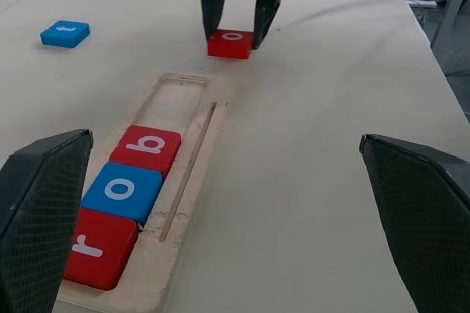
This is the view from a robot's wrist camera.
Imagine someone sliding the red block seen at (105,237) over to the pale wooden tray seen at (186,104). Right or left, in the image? right
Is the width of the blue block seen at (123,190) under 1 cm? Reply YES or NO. NO
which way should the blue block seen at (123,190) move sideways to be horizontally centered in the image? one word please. right
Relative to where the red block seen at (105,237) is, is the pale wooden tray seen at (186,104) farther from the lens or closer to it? farther
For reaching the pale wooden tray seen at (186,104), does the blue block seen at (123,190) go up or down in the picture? up
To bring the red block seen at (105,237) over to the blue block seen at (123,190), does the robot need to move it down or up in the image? up
